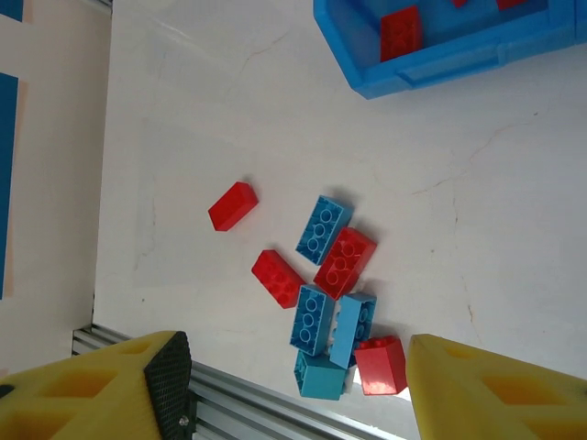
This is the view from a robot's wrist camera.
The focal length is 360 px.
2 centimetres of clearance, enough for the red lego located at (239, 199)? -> No.
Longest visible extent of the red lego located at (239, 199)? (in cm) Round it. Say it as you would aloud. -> Seven centimetres.
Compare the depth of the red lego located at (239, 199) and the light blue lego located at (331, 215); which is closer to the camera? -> The light blue lego.
